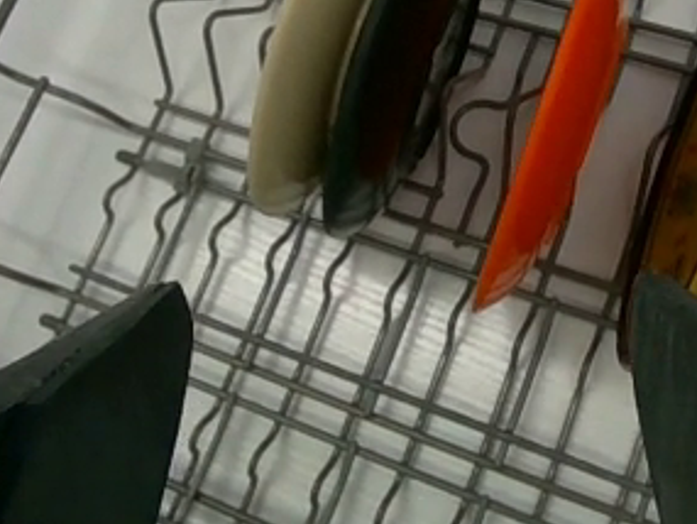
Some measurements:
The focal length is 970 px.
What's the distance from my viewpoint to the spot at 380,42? Roughly 0.297 m.
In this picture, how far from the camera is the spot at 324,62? Approximately 0.314 m.
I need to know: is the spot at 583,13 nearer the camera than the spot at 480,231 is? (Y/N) Y
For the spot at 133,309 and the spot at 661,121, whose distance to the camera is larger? the spot at 661,121
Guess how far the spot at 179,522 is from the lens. About 0.420 m from the camera.
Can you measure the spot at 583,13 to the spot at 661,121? Just about 0.142 m.
